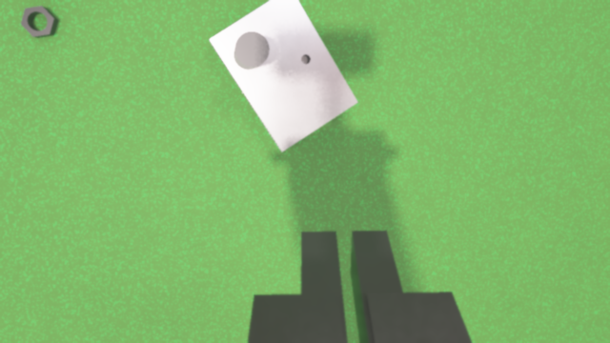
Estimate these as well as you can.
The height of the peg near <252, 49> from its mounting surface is 5.8 cm.
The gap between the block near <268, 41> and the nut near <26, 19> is 10.7 cm.
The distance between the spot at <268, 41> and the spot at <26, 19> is 16.7 cm.
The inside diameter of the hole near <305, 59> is 0.7 cm.
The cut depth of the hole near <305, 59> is 1.3 cm.
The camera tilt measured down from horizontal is 77°.
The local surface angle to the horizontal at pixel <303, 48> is 0°.
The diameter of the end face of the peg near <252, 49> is 2.0 cm.
